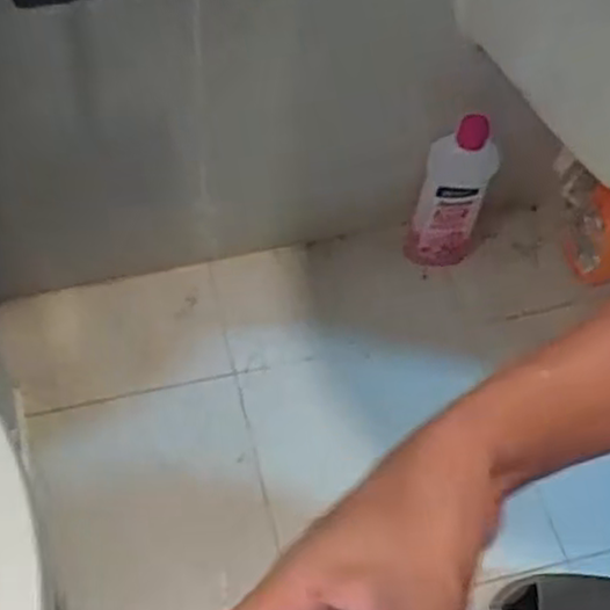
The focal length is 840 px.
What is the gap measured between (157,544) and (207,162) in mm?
414

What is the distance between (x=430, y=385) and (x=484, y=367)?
74 mm

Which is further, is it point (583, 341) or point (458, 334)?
point (458, 334)

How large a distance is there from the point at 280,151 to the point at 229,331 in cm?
22.9

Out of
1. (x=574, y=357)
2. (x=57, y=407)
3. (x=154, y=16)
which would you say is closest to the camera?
(x=574, y=357)

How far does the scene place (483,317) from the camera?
1.060 metres

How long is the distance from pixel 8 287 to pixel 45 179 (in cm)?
19.5

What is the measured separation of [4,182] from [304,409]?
421mm

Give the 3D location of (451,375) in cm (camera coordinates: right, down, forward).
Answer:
(17.7, 8.5, 101.8)

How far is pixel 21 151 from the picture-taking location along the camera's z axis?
0.843 metres

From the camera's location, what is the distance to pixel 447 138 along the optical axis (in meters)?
0.957

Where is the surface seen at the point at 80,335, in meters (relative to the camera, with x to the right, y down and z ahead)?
(-0.265, 0.036, 0.978)

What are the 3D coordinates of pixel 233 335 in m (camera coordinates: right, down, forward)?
(-0.087, 0.037, 1.014)

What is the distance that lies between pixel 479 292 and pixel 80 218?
1.651ft

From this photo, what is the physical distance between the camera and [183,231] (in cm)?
102.6

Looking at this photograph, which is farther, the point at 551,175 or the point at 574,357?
the point at 551,175

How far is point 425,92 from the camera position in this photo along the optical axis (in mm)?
905

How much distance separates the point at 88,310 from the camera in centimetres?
100.4

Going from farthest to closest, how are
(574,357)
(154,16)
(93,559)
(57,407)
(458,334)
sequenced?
(458,334) → (57,407) → (93,559) → (154,16) → (574,357)

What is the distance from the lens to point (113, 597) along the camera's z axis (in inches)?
32.57

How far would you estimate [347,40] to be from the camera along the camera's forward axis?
0.799m

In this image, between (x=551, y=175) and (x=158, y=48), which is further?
(x=551, y=175)

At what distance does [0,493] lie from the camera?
0.565 meters
